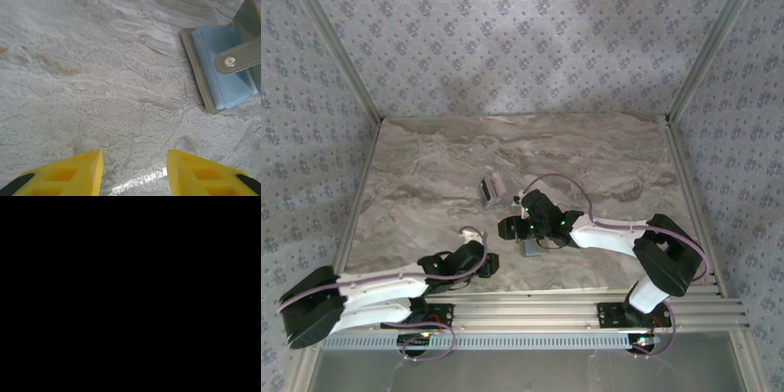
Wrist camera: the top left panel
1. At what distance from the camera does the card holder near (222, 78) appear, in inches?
roughly 7.1 in
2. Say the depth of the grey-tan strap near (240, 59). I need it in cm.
roughly 14.3 cm
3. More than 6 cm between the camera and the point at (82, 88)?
yes
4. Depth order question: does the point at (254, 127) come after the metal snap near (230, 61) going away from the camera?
yes
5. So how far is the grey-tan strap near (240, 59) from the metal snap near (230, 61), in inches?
roughly 0.3 in
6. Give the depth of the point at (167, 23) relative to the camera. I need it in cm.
roughly 18.3 cm
